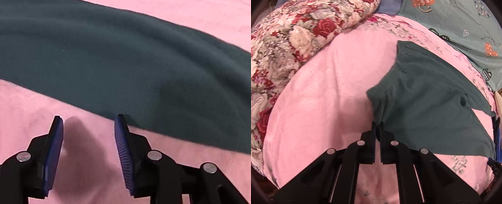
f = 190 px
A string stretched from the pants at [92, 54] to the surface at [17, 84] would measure 71 millimetres.
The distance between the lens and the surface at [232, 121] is 134 millimetres.
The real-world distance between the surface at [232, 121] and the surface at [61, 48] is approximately 159 millimetres.
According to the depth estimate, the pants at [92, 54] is 152 millimetres from the camera.
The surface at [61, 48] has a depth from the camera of 154 millimetres.
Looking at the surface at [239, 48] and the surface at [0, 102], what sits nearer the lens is the surface at [0, 102].
